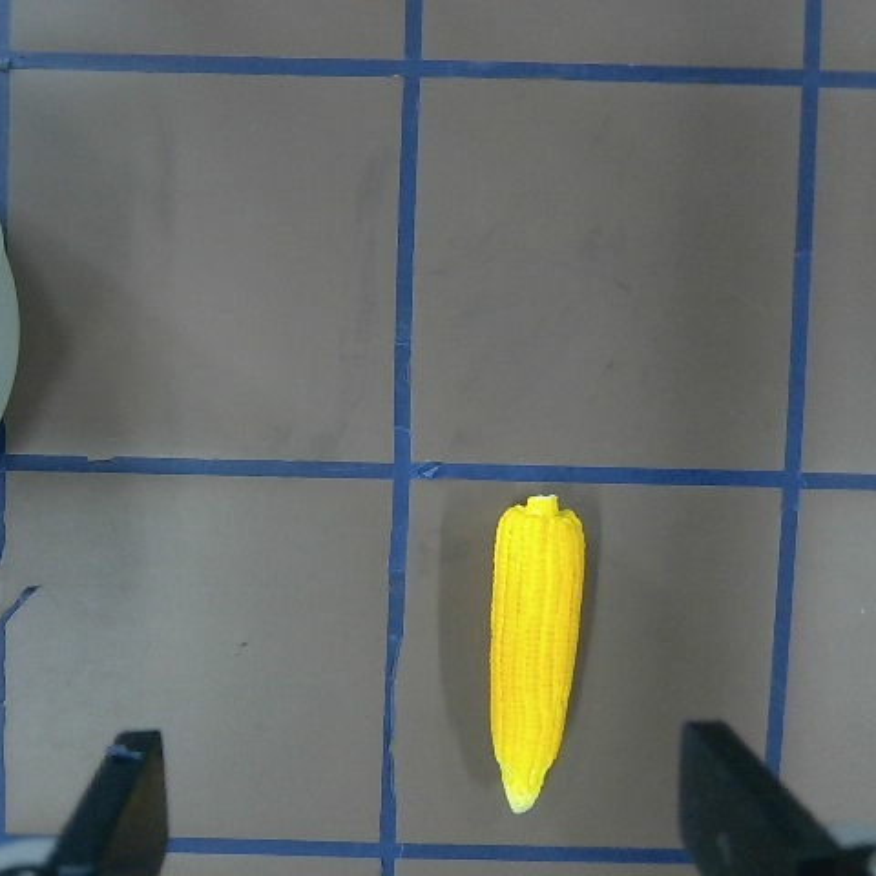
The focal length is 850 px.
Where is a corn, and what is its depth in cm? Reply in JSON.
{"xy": [539, 557], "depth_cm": 46.8}
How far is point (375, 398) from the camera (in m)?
0.507
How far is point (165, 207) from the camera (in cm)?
50.0
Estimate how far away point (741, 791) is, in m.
0.122
